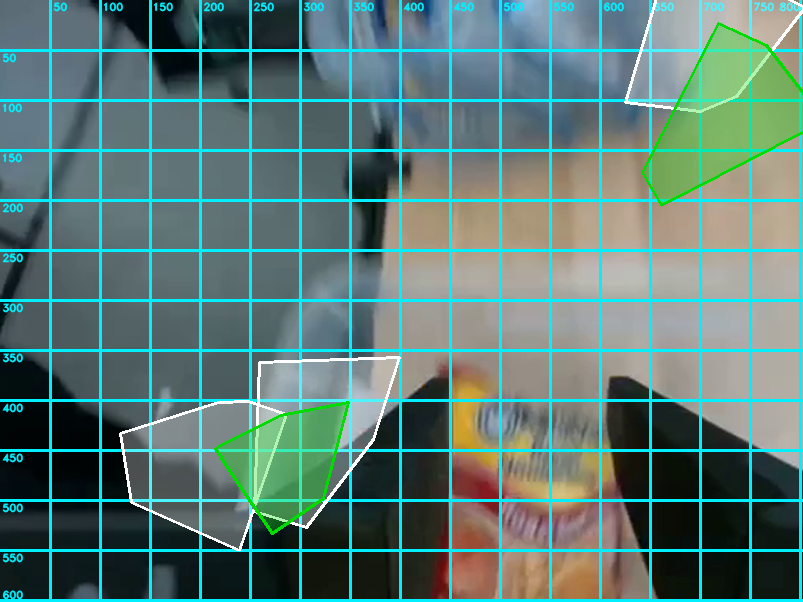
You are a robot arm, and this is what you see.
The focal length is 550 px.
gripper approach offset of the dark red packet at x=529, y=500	3.3 in
